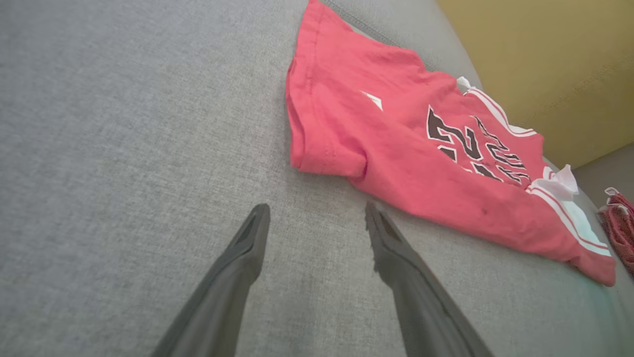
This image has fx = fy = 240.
- What's the length of the vector from the spot at pixel [544, 150] to the spot at pixel [336, 216] (cm)?
- 76.0 cm.
- How far off is the spot at pixel [544, 150] from whoever took this picture (cm)?
- 61.2 cm.
- Where along the depth axis is the spot at pixel [343, 186], counting from the camera (cm)?
- 15.7 cm.
